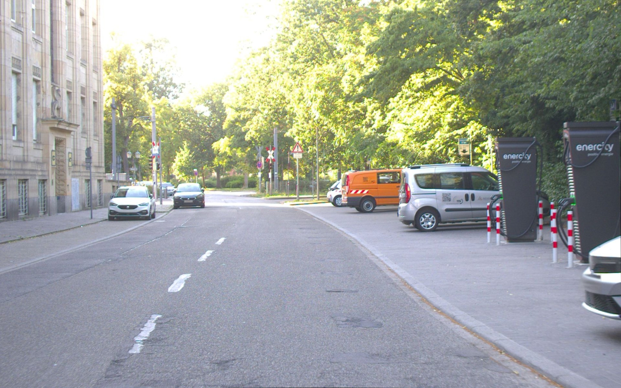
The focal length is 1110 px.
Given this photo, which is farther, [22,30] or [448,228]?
[22,30]

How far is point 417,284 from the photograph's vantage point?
16858mm

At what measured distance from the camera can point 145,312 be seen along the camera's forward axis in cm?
1333

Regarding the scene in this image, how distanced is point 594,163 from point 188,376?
11216 millimetres

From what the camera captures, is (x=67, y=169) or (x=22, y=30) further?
(x=67, y=169)

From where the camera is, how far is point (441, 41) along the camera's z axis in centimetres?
4466

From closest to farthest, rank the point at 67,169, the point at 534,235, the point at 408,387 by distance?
the point at 408,387
the point at 534,235
the point at 67,169

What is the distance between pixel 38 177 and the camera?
4384cm

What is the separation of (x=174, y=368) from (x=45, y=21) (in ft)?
132

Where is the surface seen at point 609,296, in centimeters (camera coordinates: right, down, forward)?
(268, 94, 987)

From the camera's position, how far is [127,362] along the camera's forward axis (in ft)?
31.6

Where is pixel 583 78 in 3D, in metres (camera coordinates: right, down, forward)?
(7.12, -2.87, 28.67)

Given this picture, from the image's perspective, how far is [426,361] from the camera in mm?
9787

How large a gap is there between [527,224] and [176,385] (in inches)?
682

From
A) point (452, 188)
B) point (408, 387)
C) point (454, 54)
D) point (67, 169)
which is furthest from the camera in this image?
point (67, 169)

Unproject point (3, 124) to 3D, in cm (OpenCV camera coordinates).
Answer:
(-1116, -237, 4058)

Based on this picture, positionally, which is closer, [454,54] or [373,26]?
[454,54]

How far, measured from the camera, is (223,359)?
32.0 feet

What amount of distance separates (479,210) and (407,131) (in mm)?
23225

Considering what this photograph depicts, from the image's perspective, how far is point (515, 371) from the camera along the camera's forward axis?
9392mm

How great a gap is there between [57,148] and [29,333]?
36.5 metres

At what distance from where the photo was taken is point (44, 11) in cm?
4712

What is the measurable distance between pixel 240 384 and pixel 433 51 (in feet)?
123
